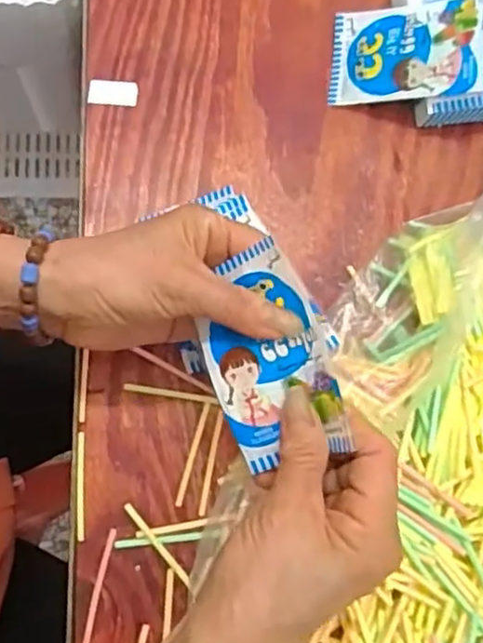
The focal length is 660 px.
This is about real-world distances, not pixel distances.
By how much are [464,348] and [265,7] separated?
0.882 ft

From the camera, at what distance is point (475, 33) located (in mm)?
417

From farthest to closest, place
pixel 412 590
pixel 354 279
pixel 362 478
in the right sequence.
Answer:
pixel 354 279, pixel 412 590, pixel 362 478

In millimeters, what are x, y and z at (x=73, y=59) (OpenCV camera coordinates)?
(-134, -210, 512)

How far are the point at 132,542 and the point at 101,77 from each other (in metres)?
0.301

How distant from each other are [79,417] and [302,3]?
1.053 ft

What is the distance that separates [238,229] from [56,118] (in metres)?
0.339

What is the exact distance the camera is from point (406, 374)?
0.399 meters

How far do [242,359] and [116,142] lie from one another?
0.194 m

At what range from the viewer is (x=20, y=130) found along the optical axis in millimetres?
599

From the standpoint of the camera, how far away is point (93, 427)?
15.47 inches

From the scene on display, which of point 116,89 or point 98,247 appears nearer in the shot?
point 98,247

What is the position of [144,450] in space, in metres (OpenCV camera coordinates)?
(-0.059, 0.077, 0.398)

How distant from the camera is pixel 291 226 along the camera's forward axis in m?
0.434

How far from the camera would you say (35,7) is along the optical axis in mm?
448

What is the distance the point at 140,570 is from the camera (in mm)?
382

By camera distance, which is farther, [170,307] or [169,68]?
[169,68]

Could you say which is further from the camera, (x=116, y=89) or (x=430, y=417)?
(x=116, y=89)

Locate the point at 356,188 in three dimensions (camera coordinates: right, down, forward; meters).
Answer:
(0.075, -0.088, 0.444)

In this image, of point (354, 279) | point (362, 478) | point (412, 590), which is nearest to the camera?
point (362, 478)

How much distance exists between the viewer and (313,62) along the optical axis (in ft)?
1.493

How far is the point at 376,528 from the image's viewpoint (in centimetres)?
28.2

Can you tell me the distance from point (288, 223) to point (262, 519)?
0.209 m
